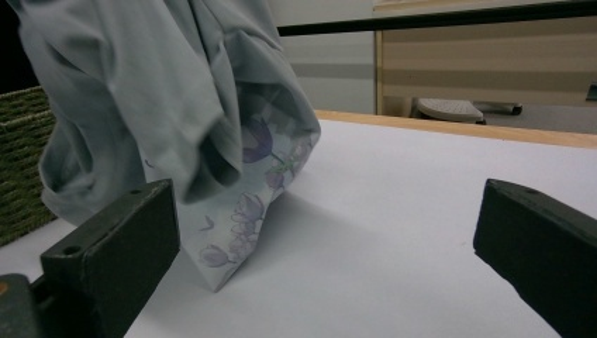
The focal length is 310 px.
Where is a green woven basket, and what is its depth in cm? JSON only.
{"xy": [26, 116], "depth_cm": 33.4}
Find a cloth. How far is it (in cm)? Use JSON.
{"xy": [166, 78], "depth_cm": 18.0}
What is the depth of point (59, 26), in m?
0.165
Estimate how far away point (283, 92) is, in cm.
24.5
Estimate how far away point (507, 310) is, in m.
0.199
